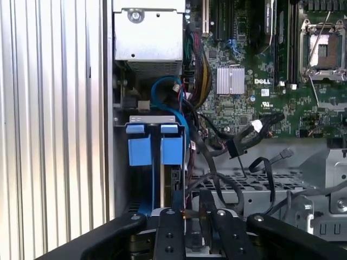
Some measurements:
Prompt: is the camera less than 44 cm away from the surface at (108, 15)
[1] No [2] Yes
Response: [2]

Prompt: Which of the disk located at (172, 149) or the motherboard located at (255, 70) is the shorter distance from the camera?
[1] the disk [2] the motherboard
Response: [1]

Prompt: Tell me the distance from the camera to the grey power-supply box located at (147, 32).
[1] 19.4 cm [2] 28.3 cm
Response: [1]

Prompt: I need to know which of the surface at (238, 195) and the surface at (66, 190) is farther from the camera.
[1] the surface at (238, 195) [2] the surface at (66, 190)
Response: [2]

